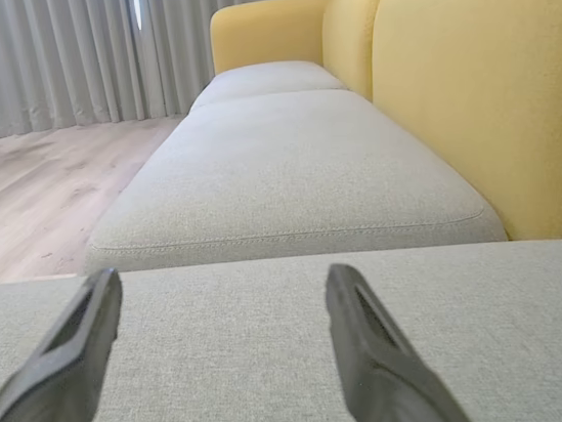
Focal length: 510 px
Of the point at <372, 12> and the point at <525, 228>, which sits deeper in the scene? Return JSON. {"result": "point at <372, 12>"}
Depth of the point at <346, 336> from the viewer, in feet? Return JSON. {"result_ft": 0.3}
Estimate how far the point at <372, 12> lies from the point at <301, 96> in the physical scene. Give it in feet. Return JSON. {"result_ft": 1.3}
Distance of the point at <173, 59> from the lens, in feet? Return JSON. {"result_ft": 11.8}
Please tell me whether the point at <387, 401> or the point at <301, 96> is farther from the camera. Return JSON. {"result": "point at <301, 96>"}
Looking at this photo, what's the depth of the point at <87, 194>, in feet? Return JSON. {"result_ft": 6.6}
